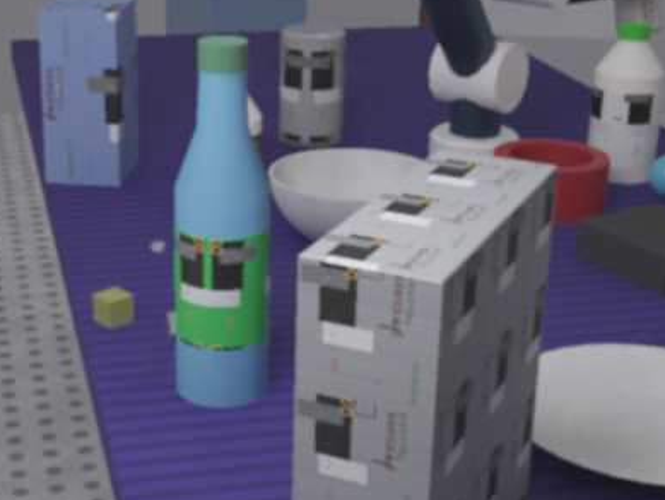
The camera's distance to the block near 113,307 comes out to 0.96 metres.
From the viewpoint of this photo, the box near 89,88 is 1.23 metres away.
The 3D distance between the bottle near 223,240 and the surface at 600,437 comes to 0.26 metres.
